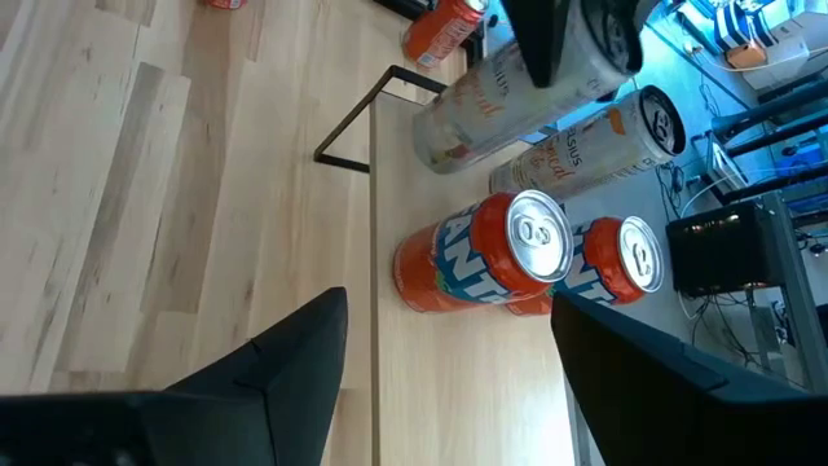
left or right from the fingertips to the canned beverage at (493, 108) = right
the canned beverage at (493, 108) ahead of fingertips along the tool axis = 7.1 in
